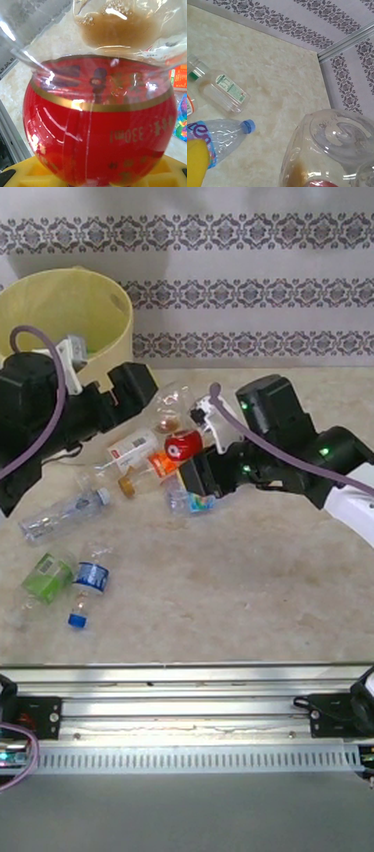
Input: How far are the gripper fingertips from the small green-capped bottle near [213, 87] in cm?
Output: 38.3 centimeters.
